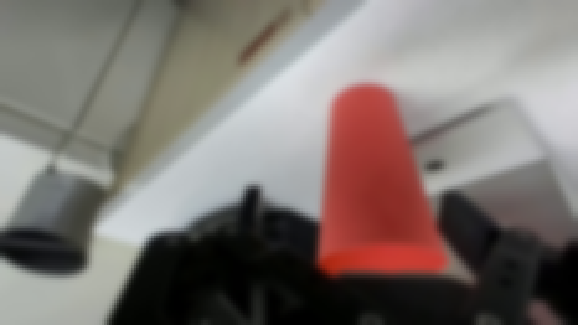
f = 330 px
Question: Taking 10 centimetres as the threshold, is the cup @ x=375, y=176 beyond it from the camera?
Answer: yep

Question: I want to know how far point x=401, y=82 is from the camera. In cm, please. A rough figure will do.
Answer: 28 centimetres

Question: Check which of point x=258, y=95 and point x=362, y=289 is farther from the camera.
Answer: point x=258, y=95

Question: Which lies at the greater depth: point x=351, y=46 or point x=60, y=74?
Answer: point x=60, y=74

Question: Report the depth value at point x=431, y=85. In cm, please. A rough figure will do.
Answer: 28 centimetres

